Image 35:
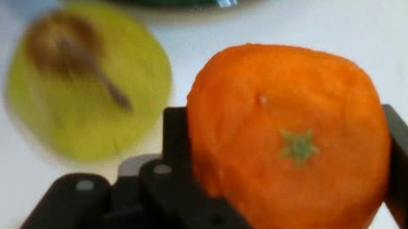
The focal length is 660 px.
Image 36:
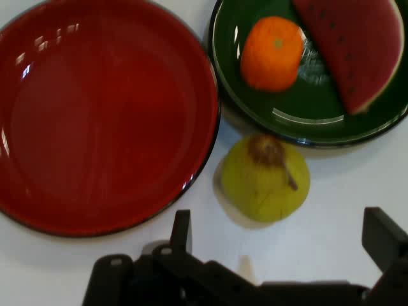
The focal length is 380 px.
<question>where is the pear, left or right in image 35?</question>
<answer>Left</answer>
